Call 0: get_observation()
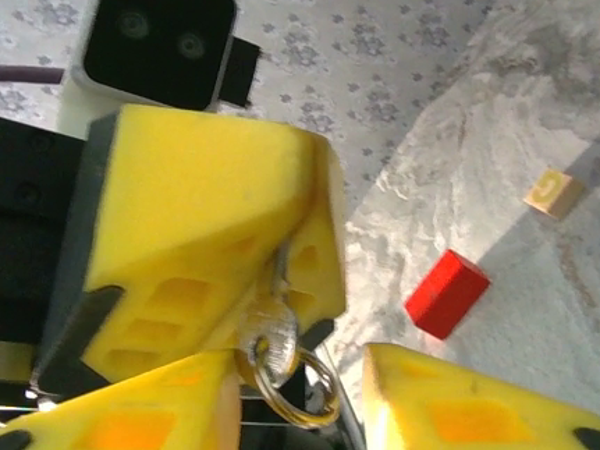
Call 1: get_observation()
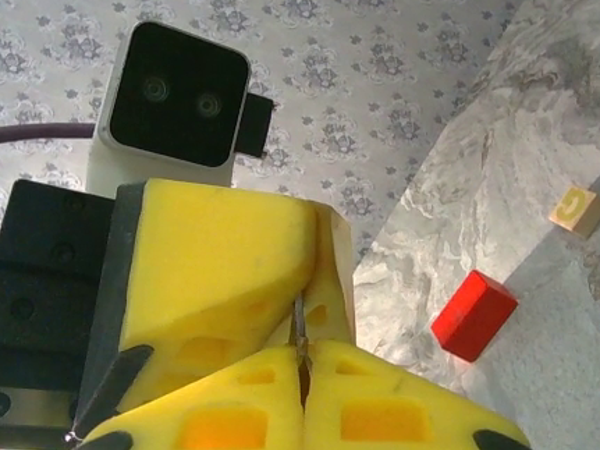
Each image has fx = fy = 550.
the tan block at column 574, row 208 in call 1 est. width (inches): 1.2
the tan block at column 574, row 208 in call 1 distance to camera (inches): 14.8
